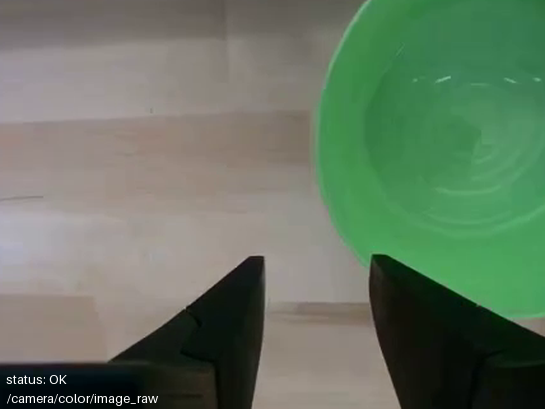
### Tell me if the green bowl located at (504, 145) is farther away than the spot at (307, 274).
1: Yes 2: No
2

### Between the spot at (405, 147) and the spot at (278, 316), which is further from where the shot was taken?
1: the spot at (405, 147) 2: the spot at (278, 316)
2

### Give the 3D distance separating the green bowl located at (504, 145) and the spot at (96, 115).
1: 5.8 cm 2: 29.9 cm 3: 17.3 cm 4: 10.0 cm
3

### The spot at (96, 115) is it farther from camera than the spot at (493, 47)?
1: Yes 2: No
1

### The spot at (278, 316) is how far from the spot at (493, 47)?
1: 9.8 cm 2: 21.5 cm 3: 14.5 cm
3

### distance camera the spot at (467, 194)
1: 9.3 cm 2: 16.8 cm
2

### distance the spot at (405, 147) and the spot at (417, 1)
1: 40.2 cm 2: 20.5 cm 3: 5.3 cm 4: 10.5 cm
3

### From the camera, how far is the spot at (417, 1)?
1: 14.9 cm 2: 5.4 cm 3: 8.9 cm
1

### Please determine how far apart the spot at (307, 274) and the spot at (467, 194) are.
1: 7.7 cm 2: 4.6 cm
1

